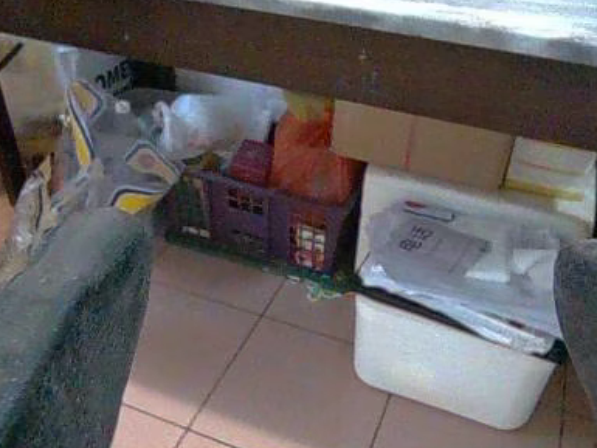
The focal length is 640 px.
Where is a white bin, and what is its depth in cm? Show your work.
Position in the image: (413, 357)
Edges: (355, 336), (538, 399)
Span in the image = √((538 - 355)² + (399 - 336)²) = 194 px
Real span ≈ 28.8 cm
Distance from the camera = focal length · real span / span in the image = 640 · 28.8 / 194 = 95.0 cm
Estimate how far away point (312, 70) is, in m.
0.554
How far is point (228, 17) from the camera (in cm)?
55.1
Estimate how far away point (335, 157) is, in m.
1.159
